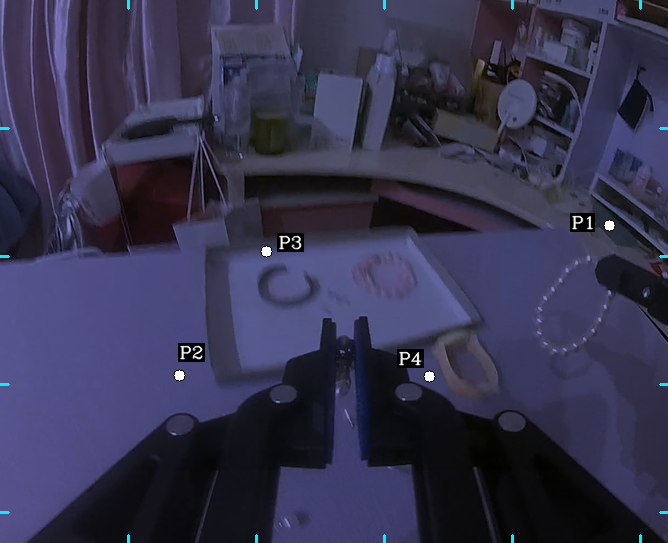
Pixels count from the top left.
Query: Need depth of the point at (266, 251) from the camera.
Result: 17.3 inches.
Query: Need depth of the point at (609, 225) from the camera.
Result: 26.7 inches.
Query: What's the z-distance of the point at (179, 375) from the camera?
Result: 11.6 inches.
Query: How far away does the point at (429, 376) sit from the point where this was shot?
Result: 13.0 inches.
